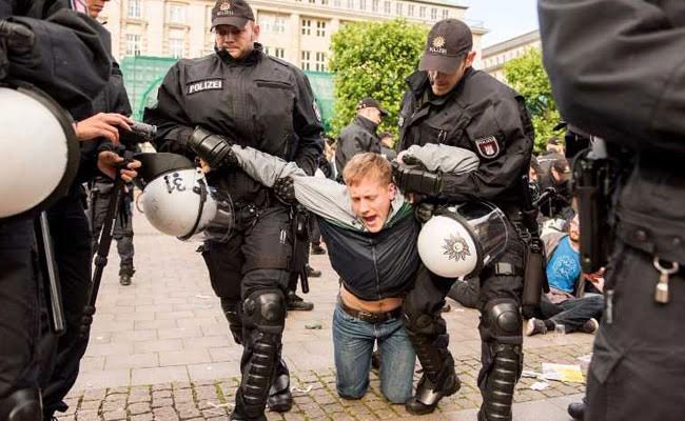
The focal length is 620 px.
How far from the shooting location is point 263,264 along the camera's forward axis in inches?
125

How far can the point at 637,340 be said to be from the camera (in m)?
1.19

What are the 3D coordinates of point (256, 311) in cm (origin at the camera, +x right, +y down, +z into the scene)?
(-42, 50, 305)

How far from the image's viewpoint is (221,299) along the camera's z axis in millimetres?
3537

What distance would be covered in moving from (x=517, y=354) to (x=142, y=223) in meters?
13.7

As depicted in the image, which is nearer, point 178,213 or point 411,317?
point 178,213

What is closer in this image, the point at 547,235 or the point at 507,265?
the point at 507,265

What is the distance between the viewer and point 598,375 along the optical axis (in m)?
1.27

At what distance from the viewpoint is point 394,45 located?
39.1 m

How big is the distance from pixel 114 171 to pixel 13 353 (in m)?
1.28

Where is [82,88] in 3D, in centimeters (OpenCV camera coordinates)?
(-79, -37, 188)

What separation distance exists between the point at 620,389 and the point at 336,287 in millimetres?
6356

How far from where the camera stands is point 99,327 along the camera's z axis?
5.22 metres

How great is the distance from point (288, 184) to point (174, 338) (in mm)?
2254

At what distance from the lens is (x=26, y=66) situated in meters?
1.69

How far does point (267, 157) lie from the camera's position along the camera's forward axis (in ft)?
10.8

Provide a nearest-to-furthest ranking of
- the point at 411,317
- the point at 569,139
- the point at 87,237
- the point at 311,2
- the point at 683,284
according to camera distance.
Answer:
1. the point at 683,284
2. the point at 569,139
3. the point at 87,237
4. the point at 411,317
5. the point at 311,2

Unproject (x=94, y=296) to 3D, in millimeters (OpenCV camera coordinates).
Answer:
(-1019, 353, 2543)

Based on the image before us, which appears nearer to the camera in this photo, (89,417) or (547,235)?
(89,417)

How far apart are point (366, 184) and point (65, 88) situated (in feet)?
6.03

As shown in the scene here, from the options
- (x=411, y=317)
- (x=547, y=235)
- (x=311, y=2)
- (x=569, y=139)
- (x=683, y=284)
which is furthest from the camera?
(x=311, y=2)

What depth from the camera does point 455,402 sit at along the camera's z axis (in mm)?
3664

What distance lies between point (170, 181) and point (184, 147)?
1.49 feet
